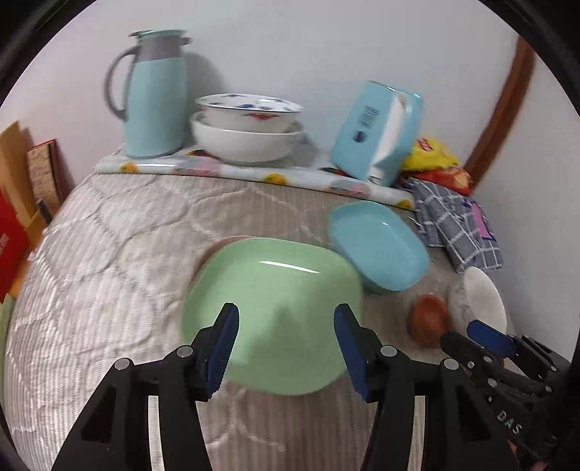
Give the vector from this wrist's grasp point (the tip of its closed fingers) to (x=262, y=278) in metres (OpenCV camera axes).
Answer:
(-0.024, -0.008, 0.092)

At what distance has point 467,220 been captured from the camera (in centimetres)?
36.5

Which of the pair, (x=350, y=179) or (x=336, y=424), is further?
(x=350, y=179)

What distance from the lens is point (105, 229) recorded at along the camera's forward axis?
223 millimetres

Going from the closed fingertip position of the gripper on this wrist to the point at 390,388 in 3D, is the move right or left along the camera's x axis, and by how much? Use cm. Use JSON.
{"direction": "right", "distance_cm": 3.4}

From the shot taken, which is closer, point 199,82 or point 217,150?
point 217,150

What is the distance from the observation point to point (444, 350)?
12.9 cm

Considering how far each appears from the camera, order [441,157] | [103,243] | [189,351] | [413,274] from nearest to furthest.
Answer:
[189,351] < [103,243] < [413,274] < [441,157]

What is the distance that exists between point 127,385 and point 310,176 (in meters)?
0.34

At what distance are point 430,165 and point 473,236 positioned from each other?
0.618 feet

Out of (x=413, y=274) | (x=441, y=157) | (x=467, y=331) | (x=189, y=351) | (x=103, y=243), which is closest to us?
(x=189, y=351)

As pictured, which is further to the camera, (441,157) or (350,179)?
(441,157)

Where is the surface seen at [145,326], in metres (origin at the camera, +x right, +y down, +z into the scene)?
(-0.135, 0.071, 0.174)

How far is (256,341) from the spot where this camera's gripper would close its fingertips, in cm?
7.6

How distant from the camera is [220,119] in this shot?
274mm

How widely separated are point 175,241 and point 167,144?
215 mm

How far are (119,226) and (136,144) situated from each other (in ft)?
0.58

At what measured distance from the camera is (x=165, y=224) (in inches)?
9.91

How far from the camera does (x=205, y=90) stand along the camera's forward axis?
35.2 cm

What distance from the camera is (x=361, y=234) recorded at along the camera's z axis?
30.7 cm

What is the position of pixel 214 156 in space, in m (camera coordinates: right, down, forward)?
(-0.115, -0.152, 0.318)

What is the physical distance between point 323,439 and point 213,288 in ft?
0.59

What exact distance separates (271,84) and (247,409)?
20.69 inches

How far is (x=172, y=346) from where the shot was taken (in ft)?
0.56

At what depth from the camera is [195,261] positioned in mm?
231

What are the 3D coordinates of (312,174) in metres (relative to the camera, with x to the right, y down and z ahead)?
(0.041, -0.123, 0.340)

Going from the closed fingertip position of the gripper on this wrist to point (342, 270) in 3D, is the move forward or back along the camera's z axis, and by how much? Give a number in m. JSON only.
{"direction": "forward", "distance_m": 0.084}
